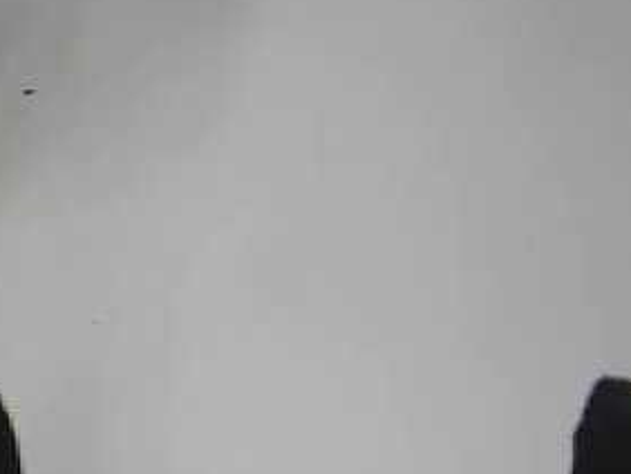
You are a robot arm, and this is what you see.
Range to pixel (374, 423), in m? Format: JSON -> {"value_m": 0.376}
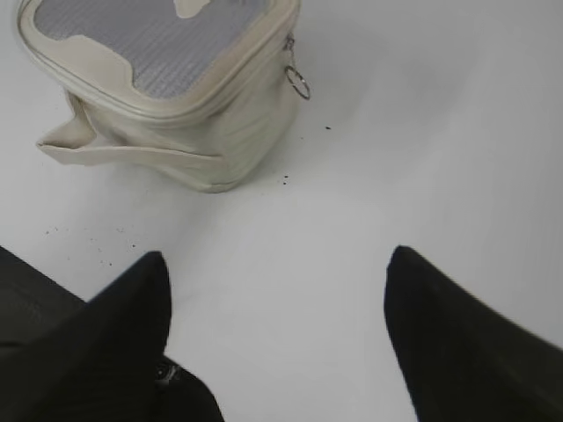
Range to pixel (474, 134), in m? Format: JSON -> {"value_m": 0.399}
